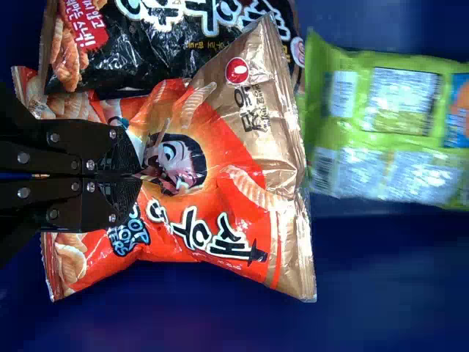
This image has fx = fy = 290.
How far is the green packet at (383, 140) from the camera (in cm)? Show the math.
Actual span ≈ 14.0 cm
Endpoints: (378, 199), (392, 54)
Span in pixels = √((392 − 378)² + (199 − 54)²) = 146 px
Distance = focal length × actual span ÷ span in pixels = 290 × 14.0 ÷ 146 = 27.8 cm
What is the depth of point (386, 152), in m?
0.275
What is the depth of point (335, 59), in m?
0.257
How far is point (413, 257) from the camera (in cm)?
26.5
